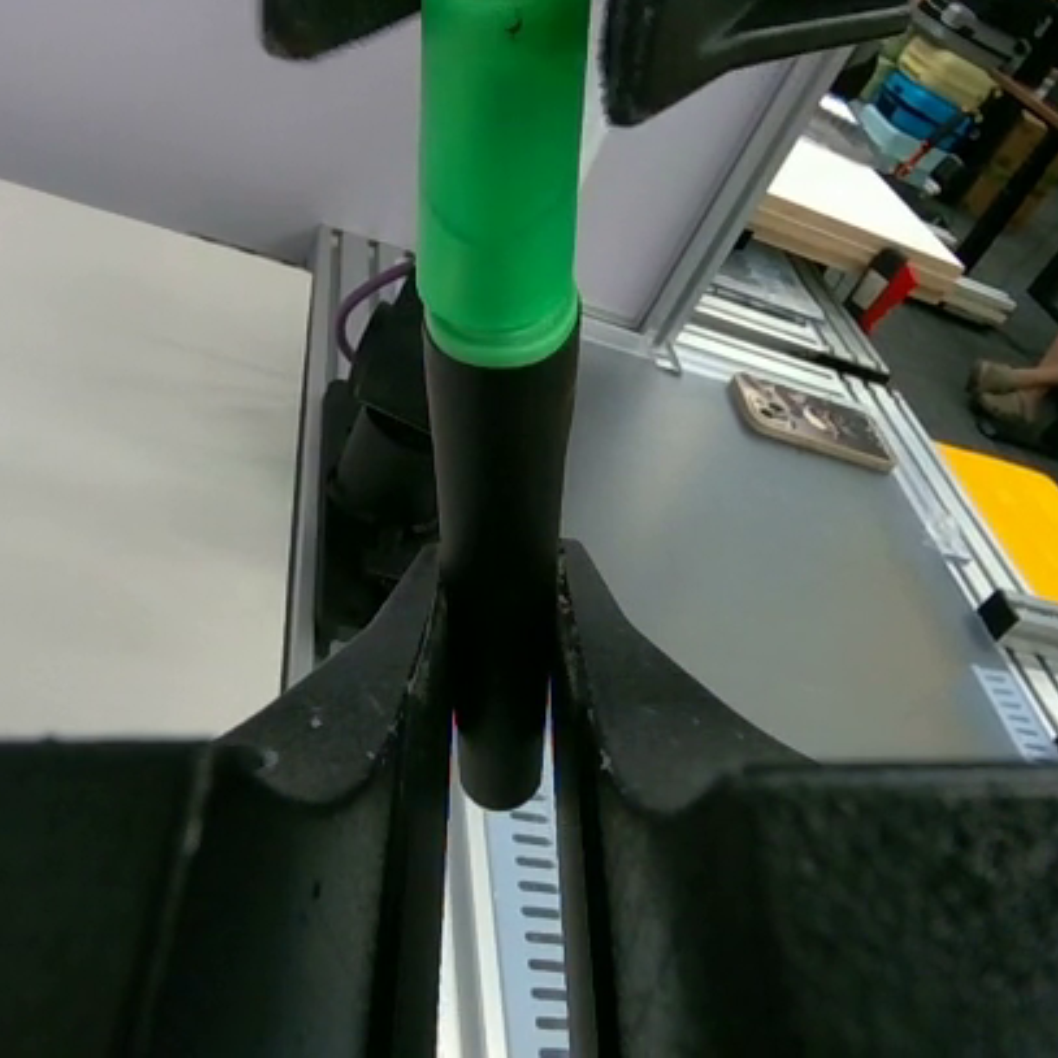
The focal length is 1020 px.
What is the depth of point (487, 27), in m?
0.084
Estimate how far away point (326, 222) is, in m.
0.795
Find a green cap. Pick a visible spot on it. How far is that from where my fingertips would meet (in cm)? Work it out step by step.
Where the fingertips would meet: pixel (497, 567), depth ≈ 14.9 cm
Green cap: pixel (508, 11), depth ≈ 8.3 cm
Ahead = object depth - fingertip depth = 8.3 - 14.9 = -6.6 cm
Right of the fingertips ≈ 0.2 cm
Down from the fingertips ≈ -5.4 cm
Straight-line distance = √(ahead² + right² + down²) = √((-6.6)² + 0.2² + (-5.4)²) = 8.5 cm
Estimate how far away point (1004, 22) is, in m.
4.849
